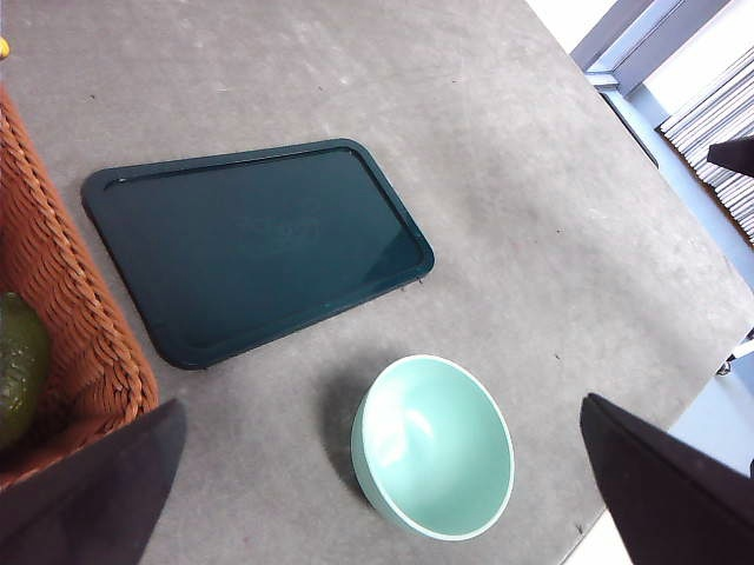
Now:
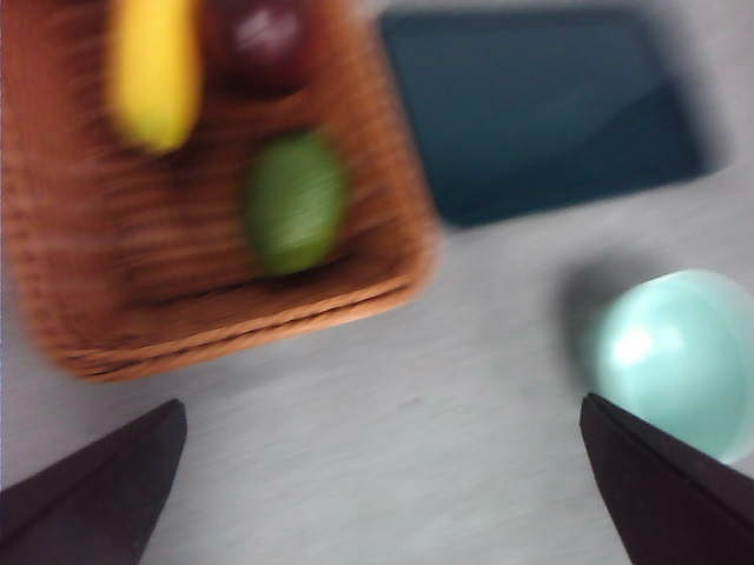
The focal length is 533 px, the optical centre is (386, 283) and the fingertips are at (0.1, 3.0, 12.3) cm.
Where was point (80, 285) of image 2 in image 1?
out of view
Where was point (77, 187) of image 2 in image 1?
out of view
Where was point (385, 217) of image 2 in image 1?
[97, 371]
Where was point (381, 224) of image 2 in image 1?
[95, 381]
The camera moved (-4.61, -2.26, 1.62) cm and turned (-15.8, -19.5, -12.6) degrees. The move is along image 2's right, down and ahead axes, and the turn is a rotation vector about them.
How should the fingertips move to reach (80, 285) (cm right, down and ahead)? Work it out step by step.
Match in image 1: out of view, so can't triangulate
Depth by eye ≈ 25.9 cm
Right of the camera ≈ -14.7 cm
Down from the camera ≈ 0.1 cm
Offset = (right, down, depth) - fingertips = (-14.7, 0.1, 25.9) - (0.1, 3.0, 12.3) = (-14.8, -2.9, 13.6) cm
Is that point where the fingertips would close? no
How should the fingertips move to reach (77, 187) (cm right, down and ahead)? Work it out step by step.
Match in image 1: out of view, so can't triangulate
Depth by eye ≈ 28.3 cm
Right of the camera ≈ -16.2 cm
Down from the camera ≈ -5.0 cm
Offset = (right, down, depth) - fingertips = (-16.2, -5.0, 28.3) - (0.1, 3.0, 12.3) = (-16.3, -8.0, 16.0) cm
Is that point where the fingertips would close? no
